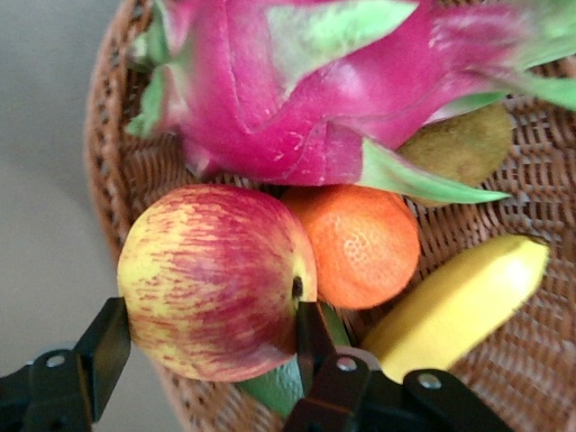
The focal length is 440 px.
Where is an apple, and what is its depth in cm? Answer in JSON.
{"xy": [216, 264], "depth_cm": 13.4}
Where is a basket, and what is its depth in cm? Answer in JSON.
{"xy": [530, 370], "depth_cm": 25.6}
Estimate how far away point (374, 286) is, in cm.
19.9
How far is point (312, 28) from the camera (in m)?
0.132
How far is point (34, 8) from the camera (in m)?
0.241
